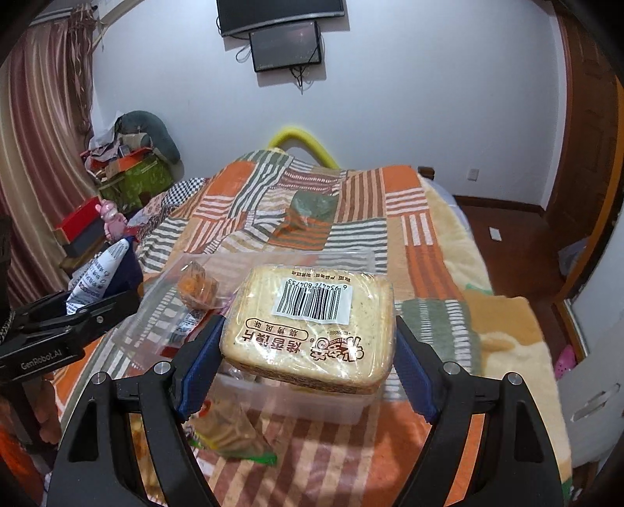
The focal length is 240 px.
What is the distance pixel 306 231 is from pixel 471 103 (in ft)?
4.80

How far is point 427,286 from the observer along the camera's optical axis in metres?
0.28

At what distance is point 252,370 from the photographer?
9.2 centimetres

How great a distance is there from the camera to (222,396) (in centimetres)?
13.8

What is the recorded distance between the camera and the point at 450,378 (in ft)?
0.21

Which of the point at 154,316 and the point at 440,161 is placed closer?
the point at 154,316

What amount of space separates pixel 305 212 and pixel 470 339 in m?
0.44

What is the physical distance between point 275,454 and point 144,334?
0.855ft

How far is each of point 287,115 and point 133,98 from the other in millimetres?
1257

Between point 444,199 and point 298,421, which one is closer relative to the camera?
point 298,421

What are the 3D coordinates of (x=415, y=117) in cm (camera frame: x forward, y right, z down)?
(116.0, 66.8, -85.5)

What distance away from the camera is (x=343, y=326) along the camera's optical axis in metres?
0.09

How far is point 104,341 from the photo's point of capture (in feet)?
0.84

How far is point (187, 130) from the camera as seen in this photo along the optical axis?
136.7cm

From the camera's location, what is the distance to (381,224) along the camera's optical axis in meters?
0.48

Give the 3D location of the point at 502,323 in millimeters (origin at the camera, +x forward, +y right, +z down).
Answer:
(203, 231, 75)

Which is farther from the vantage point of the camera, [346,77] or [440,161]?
[440,161]
